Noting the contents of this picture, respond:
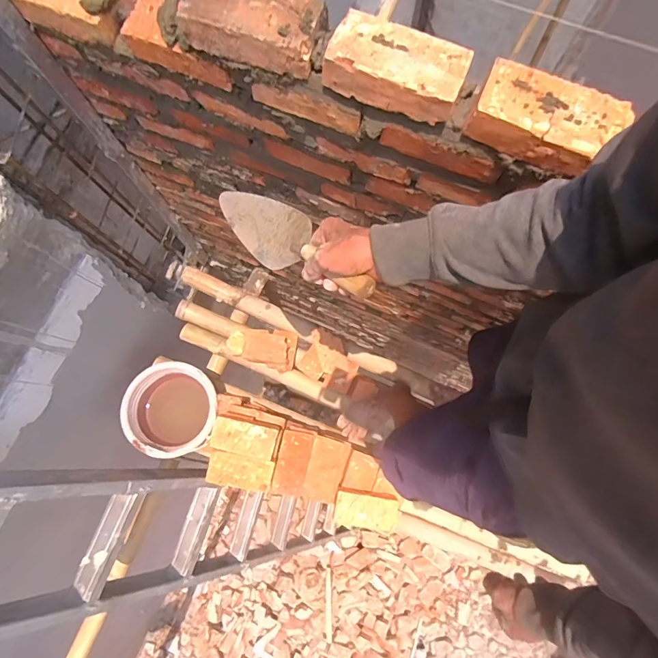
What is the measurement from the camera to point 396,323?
50.83 inches

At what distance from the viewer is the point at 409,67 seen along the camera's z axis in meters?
0.45

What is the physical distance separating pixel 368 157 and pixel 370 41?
141 millimetres

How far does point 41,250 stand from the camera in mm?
778

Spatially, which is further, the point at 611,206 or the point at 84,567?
the point at 84,567

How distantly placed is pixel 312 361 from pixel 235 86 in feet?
2.75

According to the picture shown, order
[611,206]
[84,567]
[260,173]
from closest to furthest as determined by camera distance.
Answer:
[611,206] → [260,173] → [84,567]

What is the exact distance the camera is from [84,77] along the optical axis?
26.71 inches

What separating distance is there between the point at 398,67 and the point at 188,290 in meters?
1.17

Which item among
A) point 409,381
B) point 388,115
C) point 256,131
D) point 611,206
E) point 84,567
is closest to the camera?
point 611,206

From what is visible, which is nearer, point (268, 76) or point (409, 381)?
point (268, 76)

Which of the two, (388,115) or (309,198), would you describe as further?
(309,198)

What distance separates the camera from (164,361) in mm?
1198

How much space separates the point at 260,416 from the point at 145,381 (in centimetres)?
33.3

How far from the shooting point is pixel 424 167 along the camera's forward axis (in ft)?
1.82

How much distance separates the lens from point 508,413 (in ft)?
1.60

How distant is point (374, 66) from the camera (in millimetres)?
452

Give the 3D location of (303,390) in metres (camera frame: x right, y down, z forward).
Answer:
(-0.080, 0.190, 1.308)

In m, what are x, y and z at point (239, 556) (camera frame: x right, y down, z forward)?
(-0.327, 0.835, 1.541)

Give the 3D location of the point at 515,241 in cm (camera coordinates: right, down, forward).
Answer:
(18.1, -8.5, 40.8)

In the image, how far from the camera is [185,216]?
3.673 ft

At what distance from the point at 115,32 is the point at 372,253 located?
18.31 inches

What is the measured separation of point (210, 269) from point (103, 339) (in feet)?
1.38
